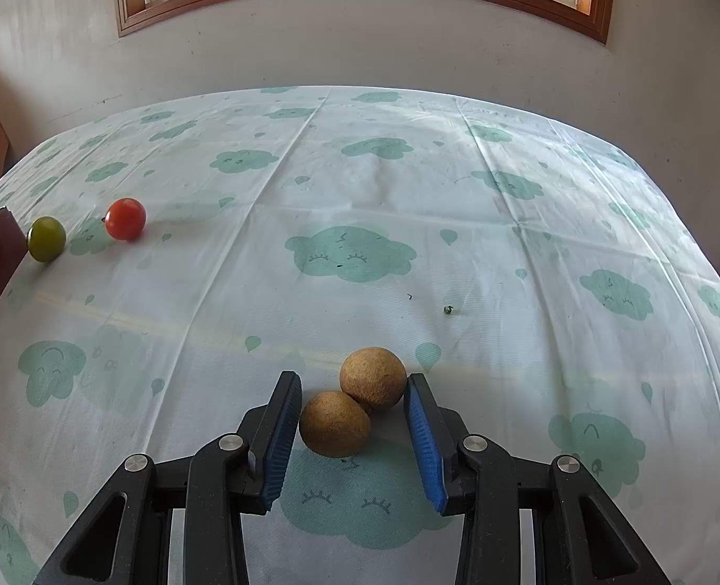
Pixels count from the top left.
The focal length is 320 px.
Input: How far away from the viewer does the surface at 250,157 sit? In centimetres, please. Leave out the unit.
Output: 26.0
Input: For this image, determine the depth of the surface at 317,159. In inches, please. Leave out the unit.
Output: 10.0
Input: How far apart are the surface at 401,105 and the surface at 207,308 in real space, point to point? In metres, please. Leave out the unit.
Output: 0.351
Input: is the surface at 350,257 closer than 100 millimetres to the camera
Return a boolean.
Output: False
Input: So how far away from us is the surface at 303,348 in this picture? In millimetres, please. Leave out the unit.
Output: 139
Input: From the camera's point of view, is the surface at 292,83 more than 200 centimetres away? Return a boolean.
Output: False
